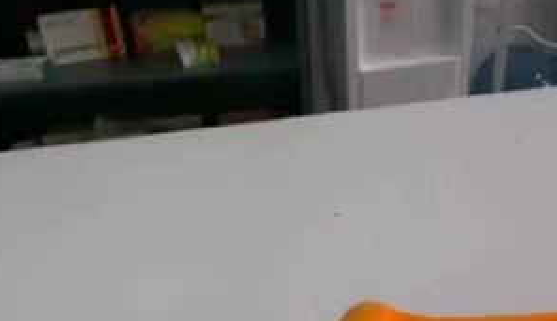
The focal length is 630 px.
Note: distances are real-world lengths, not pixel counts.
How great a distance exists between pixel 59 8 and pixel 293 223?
55.85 inches

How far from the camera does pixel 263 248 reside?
30.8 cm

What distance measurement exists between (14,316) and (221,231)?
0.102 m

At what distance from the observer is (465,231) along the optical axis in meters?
0.304

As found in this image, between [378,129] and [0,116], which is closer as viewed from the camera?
[378,129]

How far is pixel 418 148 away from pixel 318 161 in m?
0.063

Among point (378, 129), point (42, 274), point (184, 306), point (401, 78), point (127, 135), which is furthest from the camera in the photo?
point (127, 135)

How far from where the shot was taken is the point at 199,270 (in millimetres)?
297

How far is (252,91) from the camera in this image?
1.717 metres

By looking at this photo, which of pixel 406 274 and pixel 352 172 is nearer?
pixel 406 274

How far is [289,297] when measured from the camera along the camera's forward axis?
0.900 feet

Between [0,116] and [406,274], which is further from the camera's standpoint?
[0,116]

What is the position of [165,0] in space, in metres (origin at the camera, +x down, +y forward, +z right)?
(-0.380, 1.596, -0.267)

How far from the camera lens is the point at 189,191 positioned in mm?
360

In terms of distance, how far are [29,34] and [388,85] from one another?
32.72 inches

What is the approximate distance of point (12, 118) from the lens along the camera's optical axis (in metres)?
1.696

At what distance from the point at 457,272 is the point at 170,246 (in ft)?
0.465

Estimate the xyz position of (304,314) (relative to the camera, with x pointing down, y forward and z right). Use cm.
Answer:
(6.6, 26.4, 1.2)

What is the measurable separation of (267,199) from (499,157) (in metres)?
0.140

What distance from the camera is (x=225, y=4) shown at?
5.102ft

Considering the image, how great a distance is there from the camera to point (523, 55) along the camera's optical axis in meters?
1.600

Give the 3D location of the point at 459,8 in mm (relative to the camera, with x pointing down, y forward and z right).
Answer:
(-329, 1362, 397)

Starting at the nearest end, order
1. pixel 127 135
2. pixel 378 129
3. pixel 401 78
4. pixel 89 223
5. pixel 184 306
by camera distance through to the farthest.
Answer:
pixel 184 306, pixel 89 223, pixel 378 129, pixel 401 78, pixel 127 135
